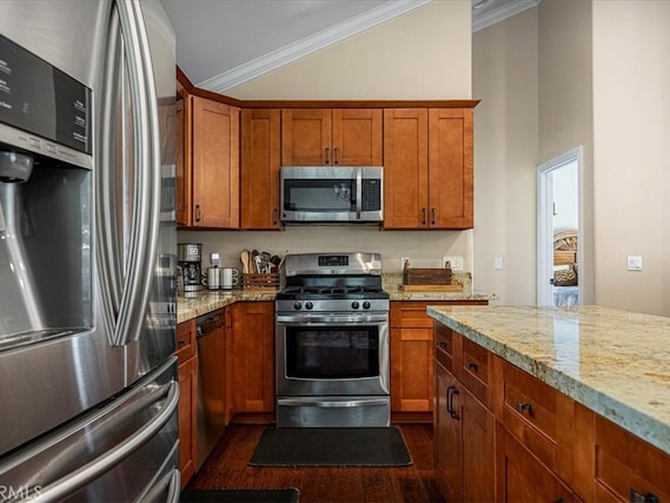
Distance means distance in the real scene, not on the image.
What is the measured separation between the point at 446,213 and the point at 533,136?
1855 mm

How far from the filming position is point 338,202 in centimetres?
308

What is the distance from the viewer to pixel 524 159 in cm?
417

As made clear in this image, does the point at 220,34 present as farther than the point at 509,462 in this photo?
Yes

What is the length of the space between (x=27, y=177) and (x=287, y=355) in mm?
2239

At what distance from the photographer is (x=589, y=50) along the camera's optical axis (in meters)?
3.34

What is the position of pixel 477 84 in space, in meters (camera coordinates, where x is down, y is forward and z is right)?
(-1.77, 4.20, 1.51)

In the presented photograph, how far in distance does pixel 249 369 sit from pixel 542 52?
420 centimetres

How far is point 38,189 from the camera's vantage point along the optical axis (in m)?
0.82

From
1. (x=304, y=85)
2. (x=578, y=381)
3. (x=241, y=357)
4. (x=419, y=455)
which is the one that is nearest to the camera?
(x=578, y=381)

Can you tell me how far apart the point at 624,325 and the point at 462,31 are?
2.95 metres

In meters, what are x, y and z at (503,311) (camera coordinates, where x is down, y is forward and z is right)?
(0.25, 1.68, 0.71)

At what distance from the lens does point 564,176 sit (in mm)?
4212

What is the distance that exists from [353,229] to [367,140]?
0.74 meters

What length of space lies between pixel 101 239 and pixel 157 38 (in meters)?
0.67

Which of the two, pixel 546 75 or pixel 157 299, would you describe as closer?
pixel 157 299

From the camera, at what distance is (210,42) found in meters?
3.01

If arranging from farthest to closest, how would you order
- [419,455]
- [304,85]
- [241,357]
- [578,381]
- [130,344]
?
[304,85] → [241,357] → [419,455] → [130,344] → [578,381]

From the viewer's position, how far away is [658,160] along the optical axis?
3.29 m

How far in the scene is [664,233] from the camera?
3.28 meters

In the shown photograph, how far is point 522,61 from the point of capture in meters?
4.20

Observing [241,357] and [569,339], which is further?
[241,357]

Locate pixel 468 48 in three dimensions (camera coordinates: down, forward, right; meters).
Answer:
(-1.72, 3.38, 1.13)
